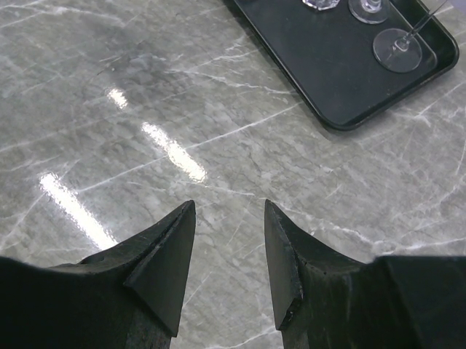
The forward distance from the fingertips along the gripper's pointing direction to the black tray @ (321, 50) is 0.31 m.
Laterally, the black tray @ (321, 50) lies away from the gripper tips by 0.12 m right.
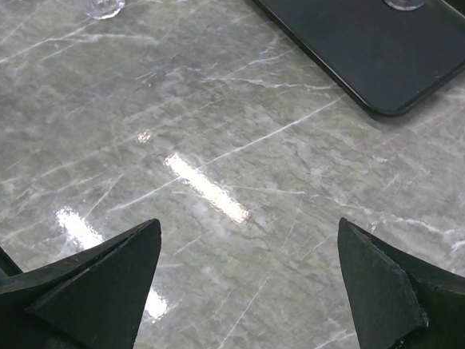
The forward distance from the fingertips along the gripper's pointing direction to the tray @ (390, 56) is 0.32 m.
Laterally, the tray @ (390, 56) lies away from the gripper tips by 0.18 m right.
